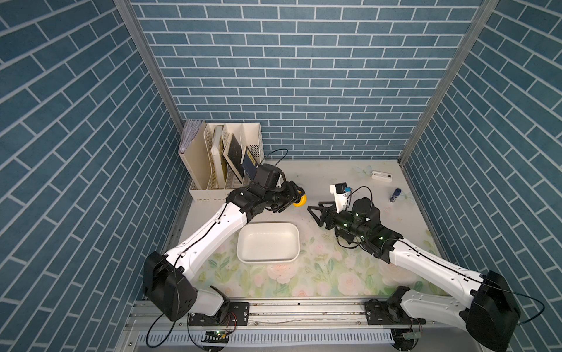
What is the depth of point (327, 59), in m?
0.851
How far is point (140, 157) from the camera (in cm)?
80.0
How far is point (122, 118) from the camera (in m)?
0.720
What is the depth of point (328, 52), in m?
0.833
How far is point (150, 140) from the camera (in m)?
0.858
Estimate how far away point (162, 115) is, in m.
0.953
